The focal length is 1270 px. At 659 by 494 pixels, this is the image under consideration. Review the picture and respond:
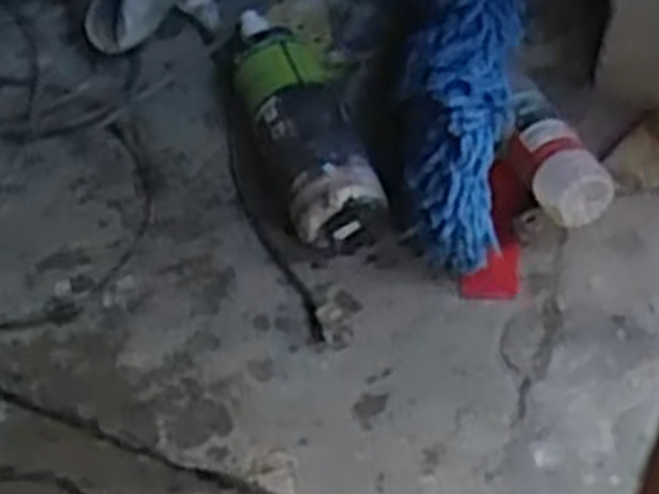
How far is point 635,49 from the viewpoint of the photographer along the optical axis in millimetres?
1116

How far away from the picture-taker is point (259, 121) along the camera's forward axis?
112.8 centimetres

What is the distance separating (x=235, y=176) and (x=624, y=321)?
364 mm

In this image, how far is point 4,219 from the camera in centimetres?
115.3

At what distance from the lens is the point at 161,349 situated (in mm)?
1090

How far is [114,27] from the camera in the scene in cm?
123.0

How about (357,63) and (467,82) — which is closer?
(467,82)

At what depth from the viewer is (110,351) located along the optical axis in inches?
42.99

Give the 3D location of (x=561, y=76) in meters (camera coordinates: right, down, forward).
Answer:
(0.224, -0.165, 1.208)

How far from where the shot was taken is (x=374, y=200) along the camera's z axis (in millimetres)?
1075

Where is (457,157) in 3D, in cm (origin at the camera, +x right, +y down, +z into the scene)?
(10.3, -7.2, 101.9)

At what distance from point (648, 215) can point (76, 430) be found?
20.57 inches

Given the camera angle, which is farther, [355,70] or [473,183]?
[355,70]

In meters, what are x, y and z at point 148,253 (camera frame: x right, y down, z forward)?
(-0.157, 0.005, 1.139)

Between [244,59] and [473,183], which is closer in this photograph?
[473,183]

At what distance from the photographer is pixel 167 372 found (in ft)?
3.539

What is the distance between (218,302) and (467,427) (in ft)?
0.798

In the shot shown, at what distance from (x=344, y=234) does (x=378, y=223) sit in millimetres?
33

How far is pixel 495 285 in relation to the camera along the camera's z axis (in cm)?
108.8

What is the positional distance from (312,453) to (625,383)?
0.264m

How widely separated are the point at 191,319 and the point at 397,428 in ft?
0.674
